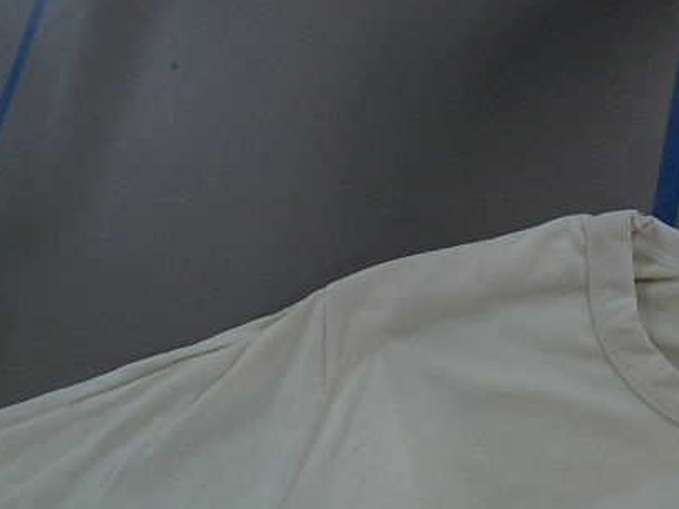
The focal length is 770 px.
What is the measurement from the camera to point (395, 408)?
1.113 feet

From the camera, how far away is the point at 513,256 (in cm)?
34.1

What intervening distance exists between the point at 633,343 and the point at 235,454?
18.5 centimetres

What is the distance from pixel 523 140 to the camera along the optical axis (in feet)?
1.18

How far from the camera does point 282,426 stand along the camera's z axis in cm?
35.4

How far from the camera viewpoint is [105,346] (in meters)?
0.41

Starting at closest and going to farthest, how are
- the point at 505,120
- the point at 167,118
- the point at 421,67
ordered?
the point at 505,120
the point at 421,67
the point at 167,118

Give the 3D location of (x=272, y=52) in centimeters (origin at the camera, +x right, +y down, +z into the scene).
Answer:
(-3.7, -11.1, 43.4)

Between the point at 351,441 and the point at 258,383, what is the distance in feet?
0.18

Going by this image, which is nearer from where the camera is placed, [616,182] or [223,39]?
[616,182]

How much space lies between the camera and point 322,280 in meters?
0.38

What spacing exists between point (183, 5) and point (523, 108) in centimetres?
22.1

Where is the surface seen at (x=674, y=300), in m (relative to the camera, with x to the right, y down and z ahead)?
(0.138, 0.019, 0.311)

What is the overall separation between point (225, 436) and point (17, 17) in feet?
1.07

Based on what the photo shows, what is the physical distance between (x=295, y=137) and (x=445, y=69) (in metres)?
0.09

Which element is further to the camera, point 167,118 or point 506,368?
point 167,118

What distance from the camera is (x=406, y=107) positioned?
39.0cm

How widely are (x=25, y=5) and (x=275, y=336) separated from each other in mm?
309

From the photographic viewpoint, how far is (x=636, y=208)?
33.2 cm

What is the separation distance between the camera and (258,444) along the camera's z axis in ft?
1.17

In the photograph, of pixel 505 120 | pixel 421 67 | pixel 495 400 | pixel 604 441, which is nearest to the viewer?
pixel 604 441

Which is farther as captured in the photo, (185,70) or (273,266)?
(185,70)

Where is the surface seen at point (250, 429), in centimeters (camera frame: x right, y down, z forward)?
(-4.2, 8.3, 36.0)
